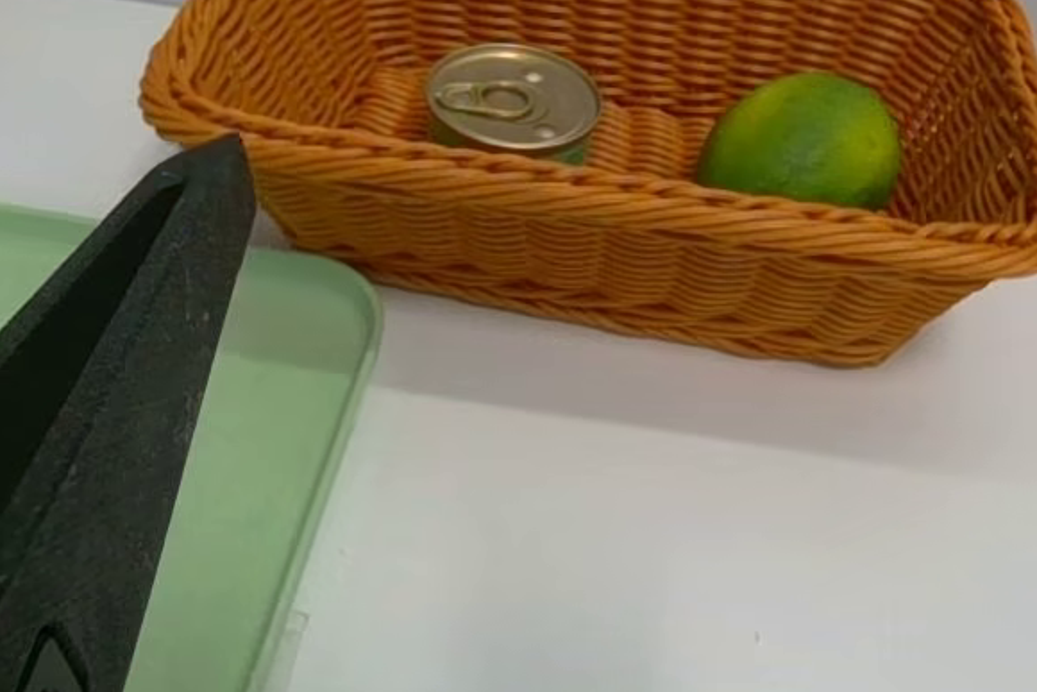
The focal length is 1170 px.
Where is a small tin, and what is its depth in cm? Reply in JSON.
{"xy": [506, 90], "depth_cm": 44.9}
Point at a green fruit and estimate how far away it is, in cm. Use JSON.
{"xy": [801, 143], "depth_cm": 40.6}
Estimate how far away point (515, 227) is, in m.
0.375
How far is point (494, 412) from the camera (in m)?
0.399
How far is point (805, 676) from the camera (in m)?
0.333
